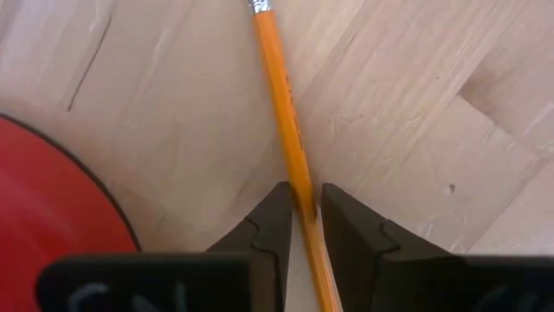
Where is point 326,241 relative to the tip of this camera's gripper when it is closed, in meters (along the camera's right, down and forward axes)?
(0.007, 0.011, -0.013)

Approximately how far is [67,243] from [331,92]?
0.318 feet

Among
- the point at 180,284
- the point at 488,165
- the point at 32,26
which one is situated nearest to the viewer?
the point at 180,284

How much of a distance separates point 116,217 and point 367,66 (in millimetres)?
94

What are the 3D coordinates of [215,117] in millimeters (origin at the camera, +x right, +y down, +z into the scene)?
(-19, -12, 87)

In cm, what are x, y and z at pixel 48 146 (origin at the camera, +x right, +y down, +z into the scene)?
(-6.9, -0.3, 8.5)

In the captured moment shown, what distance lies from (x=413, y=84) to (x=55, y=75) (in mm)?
109

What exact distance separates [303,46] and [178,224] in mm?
69

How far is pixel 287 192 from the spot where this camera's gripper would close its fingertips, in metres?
0.021

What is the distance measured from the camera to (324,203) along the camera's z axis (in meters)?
0.095

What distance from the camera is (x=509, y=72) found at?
9.4cm

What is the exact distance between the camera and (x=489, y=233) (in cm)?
10.5

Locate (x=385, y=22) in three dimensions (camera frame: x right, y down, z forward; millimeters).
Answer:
(34, -41, 87)

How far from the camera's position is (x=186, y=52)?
0.272ft

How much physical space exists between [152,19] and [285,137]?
0.051 metres

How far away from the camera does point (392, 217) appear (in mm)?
100

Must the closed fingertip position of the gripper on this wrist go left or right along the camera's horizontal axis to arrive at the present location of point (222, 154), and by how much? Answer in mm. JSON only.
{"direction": "left", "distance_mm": 27}

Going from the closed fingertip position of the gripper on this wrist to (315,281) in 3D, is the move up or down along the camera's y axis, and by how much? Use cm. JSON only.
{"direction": "down", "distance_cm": 2.6}

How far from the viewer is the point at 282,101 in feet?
0.279

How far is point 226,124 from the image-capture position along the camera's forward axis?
88 mm

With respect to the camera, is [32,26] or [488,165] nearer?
[32,26]

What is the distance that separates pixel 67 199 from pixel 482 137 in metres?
0.139

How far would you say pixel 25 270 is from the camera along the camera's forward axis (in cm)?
9.3

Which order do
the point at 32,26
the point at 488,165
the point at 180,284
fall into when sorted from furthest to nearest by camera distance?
the point at 488,165
the point at 32,26
the point at 180,284

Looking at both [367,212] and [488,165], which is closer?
[367,212]

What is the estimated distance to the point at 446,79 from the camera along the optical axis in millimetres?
92
